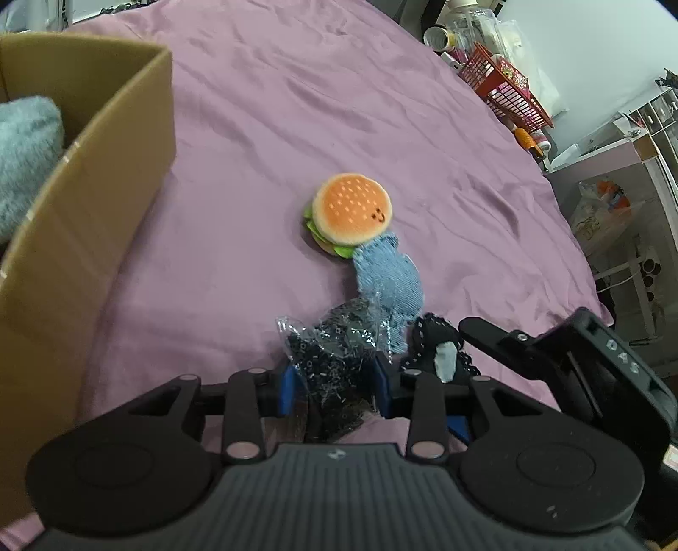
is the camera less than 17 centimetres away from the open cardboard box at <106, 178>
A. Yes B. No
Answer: A
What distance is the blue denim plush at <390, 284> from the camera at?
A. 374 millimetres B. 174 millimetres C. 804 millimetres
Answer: B
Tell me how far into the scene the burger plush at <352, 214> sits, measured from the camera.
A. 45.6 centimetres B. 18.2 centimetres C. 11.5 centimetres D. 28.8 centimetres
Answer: B
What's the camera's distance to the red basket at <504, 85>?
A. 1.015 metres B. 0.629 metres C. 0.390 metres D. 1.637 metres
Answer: C
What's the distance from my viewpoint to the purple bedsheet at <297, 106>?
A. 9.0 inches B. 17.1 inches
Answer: A
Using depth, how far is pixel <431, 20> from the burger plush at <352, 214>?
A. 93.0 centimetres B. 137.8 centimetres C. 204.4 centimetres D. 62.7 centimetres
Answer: D
